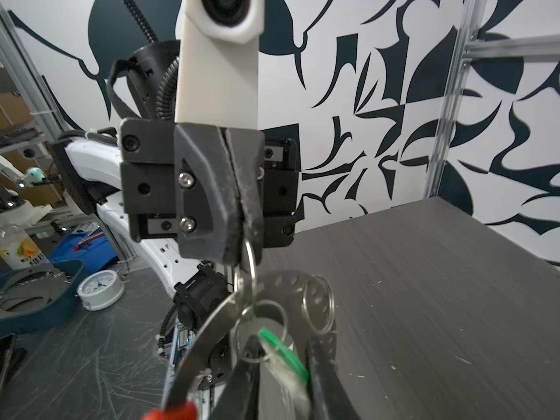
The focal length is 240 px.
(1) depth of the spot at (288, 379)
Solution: 7.5 cm.
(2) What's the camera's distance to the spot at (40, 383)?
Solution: Maybe 44.1 cm.
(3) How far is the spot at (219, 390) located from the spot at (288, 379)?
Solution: Around 41.5 cm, point to point.
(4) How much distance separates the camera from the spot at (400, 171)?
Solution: Looks like 79.9 cm.
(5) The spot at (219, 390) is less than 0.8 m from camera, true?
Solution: yes
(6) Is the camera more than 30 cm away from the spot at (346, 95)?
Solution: yes
